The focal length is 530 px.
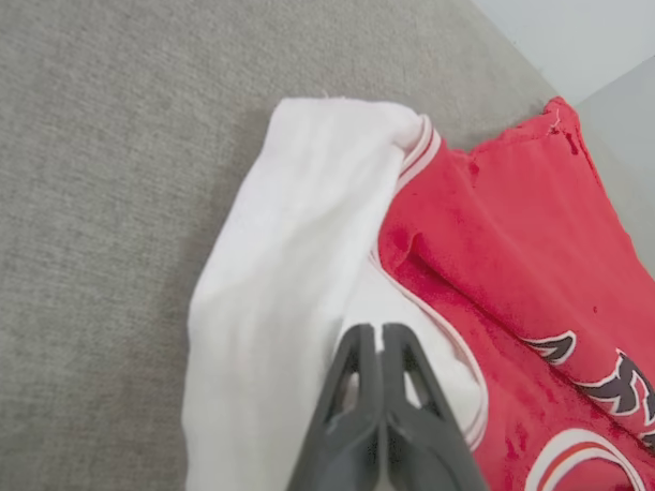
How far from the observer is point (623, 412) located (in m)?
0.255

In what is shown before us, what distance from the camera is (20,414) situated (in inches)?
4.56

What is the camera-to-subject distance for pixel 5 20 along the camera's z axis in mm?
140

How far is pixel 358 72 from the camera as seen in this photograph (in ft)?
0.735

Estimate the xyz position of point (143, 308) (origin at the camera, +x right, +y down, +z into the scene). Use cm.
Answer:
(-4.6, 1.6, 13.6)

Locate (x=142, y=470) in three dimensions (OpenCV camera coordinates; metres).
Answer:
(-0.044, 0.053, 0.127)

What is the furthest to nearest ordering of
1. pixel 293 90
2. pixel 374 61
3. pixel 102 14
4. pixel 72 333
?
pixel 374 61, pixel 293 90, pixel 102 14, pixel 72 333

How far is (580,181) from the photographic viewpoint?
0.327 m

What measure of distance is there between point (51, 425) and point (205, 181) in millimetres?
73

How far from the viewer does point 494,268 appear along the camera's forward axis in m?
0.201

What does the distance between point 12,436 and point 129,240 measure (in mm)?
51

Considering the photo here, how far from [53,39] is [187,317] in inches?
3.20

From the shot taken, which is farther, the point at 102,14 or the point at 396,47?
the point at 396,47

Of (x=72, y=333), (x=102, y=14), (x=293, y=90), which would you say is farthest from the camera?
(x=293, y=90)

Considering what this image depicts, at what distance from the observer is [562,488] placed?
217 mm

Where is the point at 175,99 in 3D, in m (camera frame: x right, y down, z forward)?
(-0.045, -0.043, 0.161)

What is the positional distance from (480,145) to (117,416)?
213 millimetres

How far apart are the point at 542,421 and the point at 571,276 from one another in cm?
8.9

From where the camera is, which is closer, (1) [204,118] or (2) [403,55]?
(1) [204,118]

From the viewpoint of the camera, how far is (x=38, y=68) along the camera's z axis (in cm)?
14.1

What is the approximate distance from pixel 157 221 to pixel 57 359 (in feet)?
0.137

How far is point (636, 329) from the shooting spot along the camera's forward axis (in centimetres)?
30.8

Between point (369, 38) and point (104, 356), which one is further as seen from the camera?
point (369, 38)
